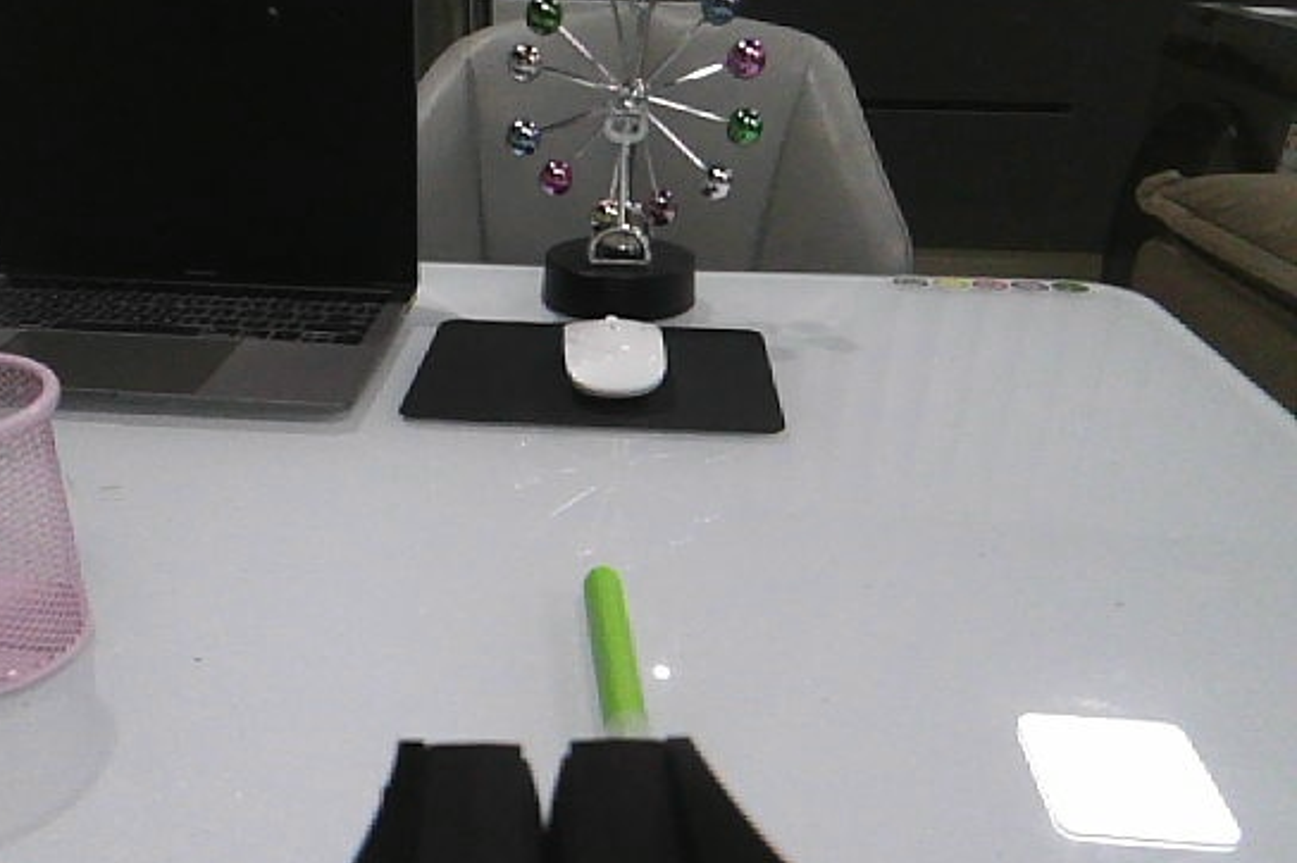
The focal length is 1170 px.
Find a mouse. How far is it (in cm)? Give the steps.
Position in the image: (616, 356)
Opposite edges: (566, 356), (666, 356)
Apparent span = 666 - 566 = 100 px
Real span ≈ 5.6 cm
Depth = focal length · real span / apparent span = 1170 · 5.6 / 100 = 65.5 cm
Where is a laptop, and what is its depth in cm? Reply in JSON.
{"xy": [203, 129], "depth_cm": 78.6}
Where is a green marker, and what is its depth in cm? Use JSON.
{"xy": [621, 694], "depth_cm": 39.7}
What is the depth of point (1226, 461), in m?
0.595
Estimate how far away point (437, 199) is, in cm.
100.6
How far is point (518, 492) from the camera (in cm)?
55.6
